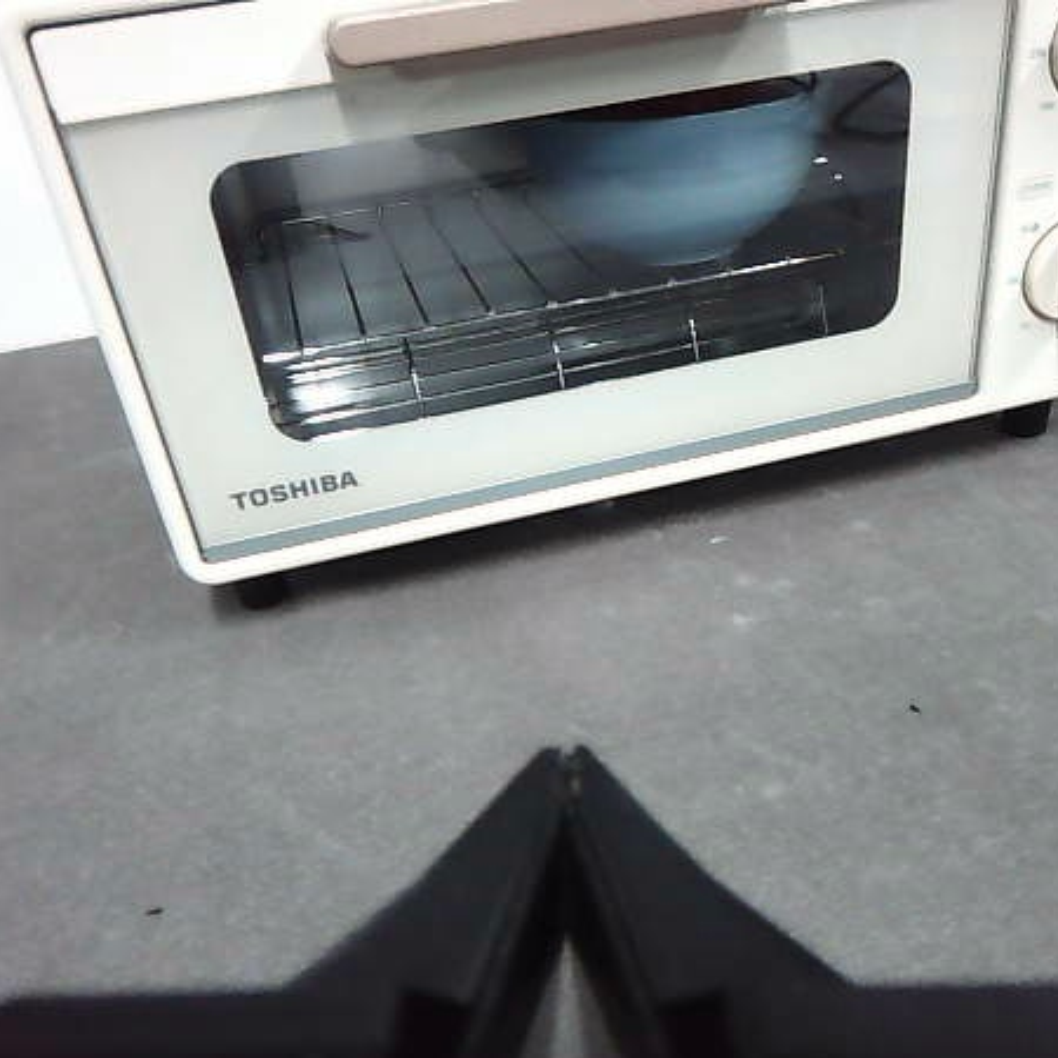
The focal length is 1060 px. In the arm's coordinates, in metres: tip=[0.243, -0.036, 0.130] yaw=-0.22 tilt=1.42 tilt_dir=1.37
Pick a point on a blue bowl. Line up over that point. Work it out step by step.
Blue bowl: pixel (668, 177)
Going straight down, the gripper lands: below the image
Offset right in the image: about 0.035 m
Offset up in the image: about 0.267 m
Image right, in the arm's axes = (cos(yaw), sin(yaw)) = (cos(-0.22), sin(-0.22)) = (0.976, -0.218)
Image up, in the arm's axes = (-sin(yaw), cos(yaw)) = (0.218, 0.976)
Move = offset right * image right + offset up * image up = 0.035 * (0.976, -0.218) + 0.267 * (0.218, 0.976) = (0.092, 0.253) m
Target = tip + move = (0.243, -0.036) + (0.092, 0.253) = (0.335, 0.217) m
Length of the move = sqrt(0.092^2 + 0.253^2) = 0.269 m
Lined up to begin with (within 0.02 m)? 0.269 >= 0.02, so no
